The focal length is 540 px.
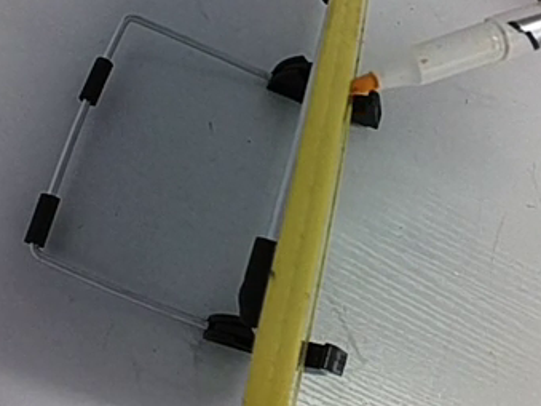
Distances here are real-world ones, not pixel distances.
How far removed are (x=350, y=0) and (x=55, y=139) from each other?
0.24 metres

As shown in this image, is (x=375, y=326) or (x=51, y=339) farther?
(x=375, y=326)

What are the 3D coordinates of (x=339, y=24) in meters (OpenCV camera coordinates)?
(0.011, -0.029, 0.086)

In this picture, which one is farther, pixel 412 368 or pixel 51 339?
pixel 412 368

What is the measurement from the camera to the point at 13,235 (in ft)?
0.87

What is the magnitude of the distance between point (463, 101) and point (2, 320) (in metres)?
0.34

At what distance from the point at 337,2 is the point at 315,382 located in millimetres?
236

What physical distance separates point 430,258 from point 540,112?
0.593 feet

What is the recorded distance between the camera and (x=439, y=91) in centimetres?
37.9

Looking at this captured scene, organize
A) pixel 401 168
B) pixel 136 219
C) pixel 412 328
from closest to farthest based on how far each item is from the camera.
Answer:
1. pixel 136 219
2. pixel 412 328
3. pixel 401 168

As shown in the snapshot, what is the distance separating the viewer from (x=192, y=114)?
0.32 metres

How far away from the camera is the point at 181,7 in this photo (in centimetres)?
34.1

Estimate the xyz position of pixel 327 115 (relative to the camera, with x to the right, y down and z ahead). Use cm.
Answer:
(0.9, -1.3, 7.9)

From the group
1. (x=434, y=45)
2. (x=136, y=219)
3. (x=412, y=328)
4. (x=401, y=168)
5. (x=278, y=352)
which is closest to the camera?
(x=278, y=352)

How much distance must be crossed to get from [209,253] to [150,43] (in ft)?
0.45

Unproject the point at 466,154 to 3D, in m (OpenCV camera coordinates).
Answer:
(0.139, -0.033, 0.366)

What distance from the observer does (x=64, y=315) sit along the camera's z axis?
0.26 meters

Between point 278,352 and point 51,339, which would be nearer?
point 278,352

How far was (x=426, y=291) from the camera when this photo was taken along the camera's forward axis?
1.056 feet

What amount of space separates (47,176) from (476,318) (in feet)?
0.89

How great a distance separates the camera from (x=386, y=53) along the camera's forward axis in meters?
0.38

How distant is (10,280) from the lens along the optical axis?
0.843 ft

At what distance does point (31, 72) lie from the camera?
0.970ft
